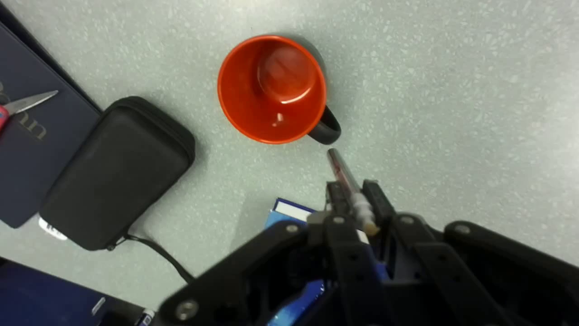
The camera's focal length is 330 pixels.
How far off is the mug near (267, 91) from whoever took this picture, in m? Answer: Roughly 0.339 m.
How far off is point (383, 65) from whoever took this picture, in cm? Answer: Estimated at 32.0 cm.
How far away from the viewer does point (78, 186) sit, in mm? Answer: 391 mm from the camera.
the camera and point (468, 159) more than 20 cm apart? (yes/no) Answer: yes
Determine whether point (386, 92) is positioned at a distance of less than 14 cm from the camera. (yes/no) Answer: no
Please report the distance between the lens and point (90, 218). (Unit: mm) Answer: Estimated at 418 mm.
